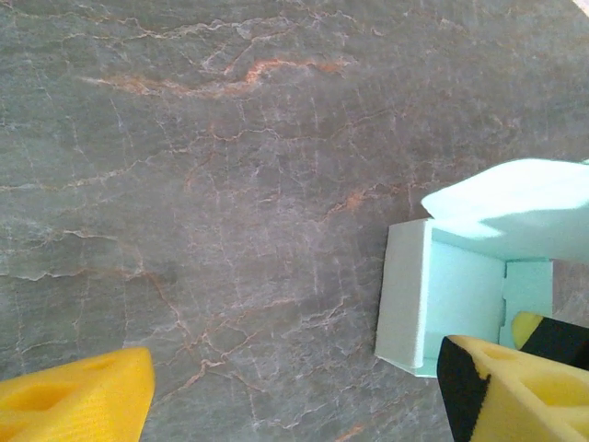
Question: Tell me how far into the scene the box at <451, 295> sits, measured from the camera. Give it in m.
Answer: 0.32 metres

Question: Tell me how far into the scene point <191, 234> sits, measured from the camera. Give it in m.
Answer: 0.21 metres

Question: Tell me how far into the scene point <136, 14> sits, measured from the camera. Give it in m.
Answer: 0.20 metres

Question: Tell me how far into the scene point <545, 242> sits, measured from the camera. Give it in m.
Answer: 0.27 metres

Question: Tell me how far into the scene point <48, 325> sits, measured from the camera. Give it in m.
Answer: 0.17 metres

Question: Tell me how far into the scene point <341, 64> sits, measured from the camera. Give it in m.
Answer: 0.27 metres

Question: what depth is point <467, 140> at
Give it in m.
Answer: 0.35 metres

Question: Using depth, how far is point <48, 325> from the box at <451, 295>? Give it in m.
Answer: 0.29 metres

